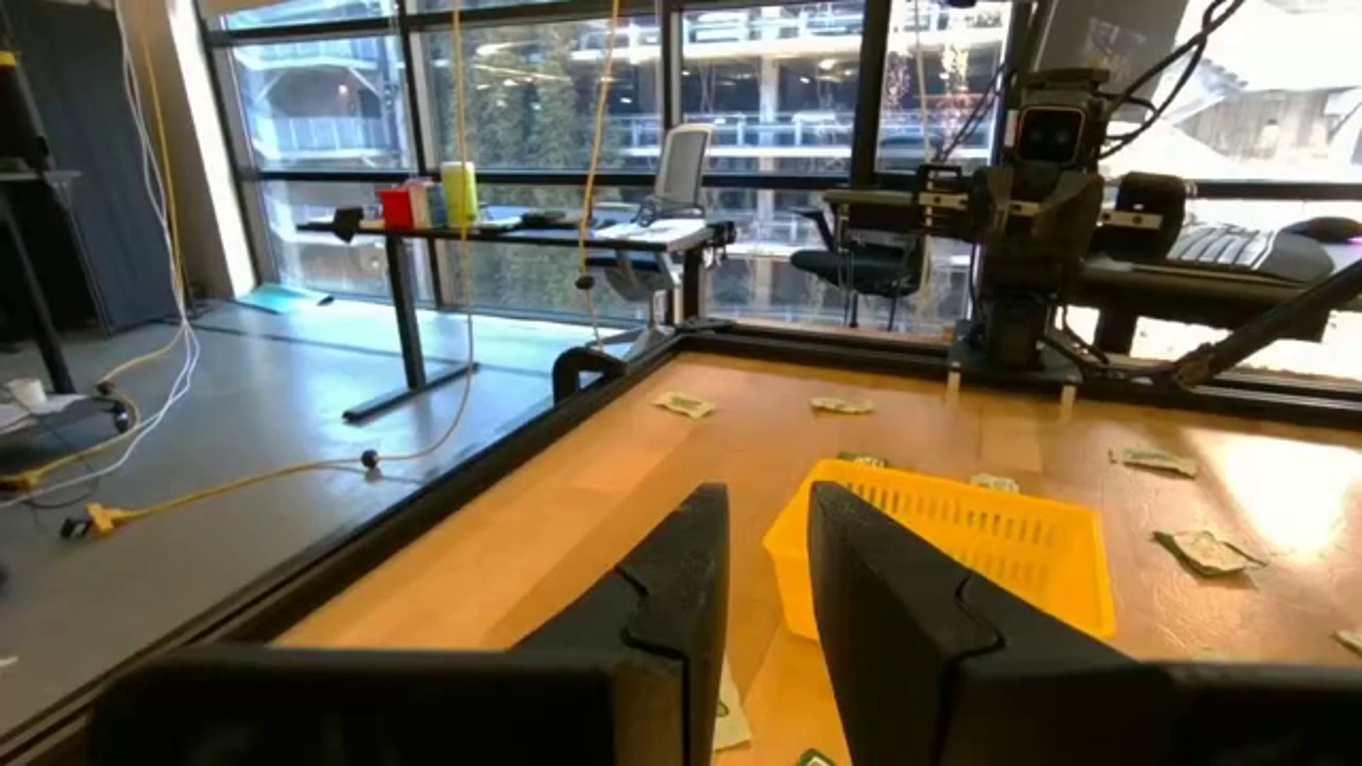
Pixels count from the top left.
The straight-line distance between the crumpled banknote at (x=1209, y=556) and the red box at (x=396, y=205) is 248 centimetres.
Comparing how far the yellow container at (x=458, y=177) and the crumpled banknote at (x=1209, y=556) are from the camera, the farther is the yellow container.
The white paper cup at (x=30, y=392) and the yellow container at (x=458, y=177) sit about 188 centimetres from each other.
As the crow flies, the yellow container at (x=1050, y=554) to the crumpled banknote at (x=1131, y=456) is 24 centimetres.
